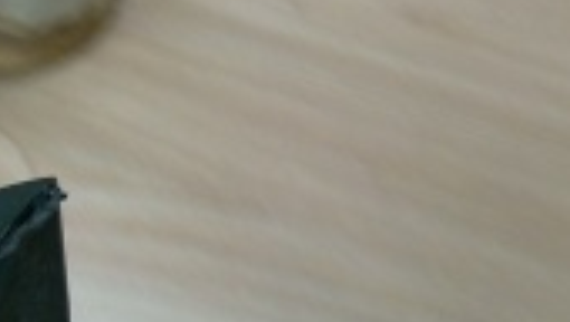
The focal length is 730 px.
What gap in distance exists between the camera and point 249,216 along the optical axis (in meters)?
0.20

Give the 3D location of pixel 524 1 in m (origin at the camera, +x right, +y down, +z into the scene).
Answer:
(0.080, -0.053, 0.242)

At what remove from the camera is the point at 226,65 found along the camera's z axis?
234mm

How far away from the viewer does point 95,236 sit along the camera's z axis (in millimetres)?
197

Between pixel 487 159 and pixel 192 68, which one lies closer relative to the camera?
pixel 487 159

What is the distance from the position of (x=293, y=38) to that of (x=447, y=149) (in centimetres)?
6.6

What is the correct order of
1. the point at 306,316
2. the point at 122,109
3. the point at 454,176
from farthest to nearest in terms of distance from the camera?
the point at 122,109, the point at 454,176, the point at 306,316

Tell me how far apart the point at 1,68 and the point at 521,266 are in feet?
0.55

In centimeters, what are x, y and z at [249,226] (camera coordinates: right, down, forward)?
(-0.9, 1.7, 19.5)

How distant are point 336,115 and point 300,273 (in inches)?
2.14

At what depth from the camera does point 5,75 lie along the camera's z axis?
23.8 cm

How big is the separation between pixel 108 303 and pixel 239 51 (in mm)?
94

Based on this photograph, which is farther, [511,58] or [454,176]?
[511,58]

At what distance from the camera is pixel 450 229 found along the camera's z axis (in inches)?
7.48

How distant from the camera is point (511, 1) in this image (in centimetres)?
24.3

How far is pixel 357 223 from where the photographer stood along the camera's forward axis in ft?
0.64

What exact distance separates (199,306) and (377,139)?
70 millimetres

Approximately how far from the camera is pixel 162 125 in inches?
8.69

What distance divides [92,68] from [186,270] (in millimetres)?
85

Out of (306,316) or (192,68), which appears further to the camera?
(192,68)

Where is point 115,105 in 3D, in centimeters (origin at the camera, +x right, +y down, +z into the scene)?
(-5.3, -1.7, 22.8)

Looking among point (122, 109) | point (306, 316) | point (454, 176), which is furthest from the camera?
point (122, 109)

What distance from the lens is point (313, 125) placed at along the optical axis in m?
0.22
